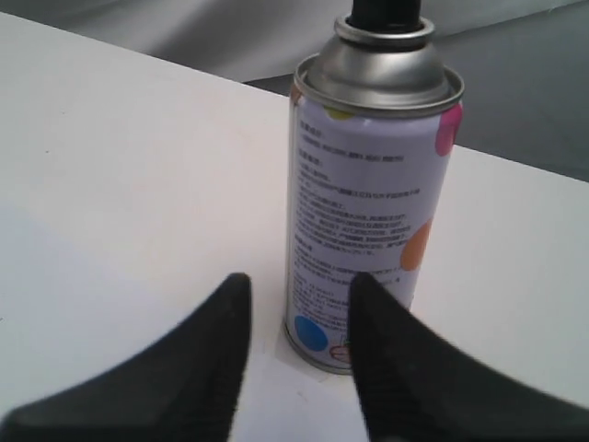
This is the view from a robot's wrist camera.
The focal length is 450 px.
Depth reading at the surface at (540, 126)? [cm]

Around 61.0 cm.

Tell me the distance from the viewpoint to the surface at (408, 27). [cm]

Around 14.0 cm.

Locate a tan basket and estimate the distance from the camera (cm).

Not in view.

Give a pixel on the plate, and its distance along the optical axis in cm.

Not in view.

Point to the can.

(368, 203)

